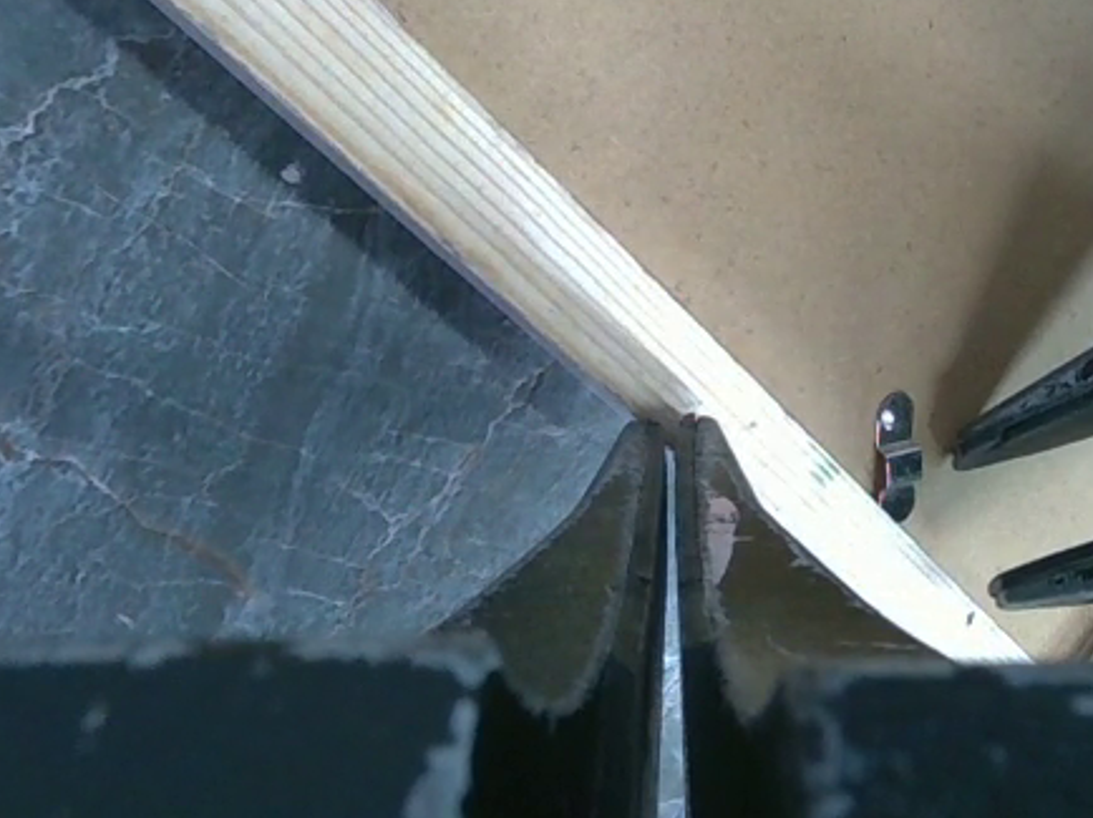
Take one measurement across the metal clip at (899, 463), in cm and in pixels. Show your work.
Real span ≈ 2.2 cm
Edges: (897, 519), (902, 394)
Apparent span = sqrt((902 - 897)^2 + (519 - 394)^2) = 125 px
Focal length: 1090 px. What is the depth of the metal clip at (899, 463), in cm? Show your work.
Depth = focal length * real span / apparent span = 1090 * 2.2 / 125 = 19.2 cm
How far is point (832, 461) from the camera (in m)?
0.165
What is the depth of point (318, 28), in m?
0.116
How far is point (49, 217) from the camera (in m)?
0.123
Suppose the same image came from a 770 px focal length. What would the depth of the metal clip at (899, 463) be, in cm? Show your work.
Depth = focal length * real span / apparent span = 770 * 2.2 / 125 = 13.6 cm
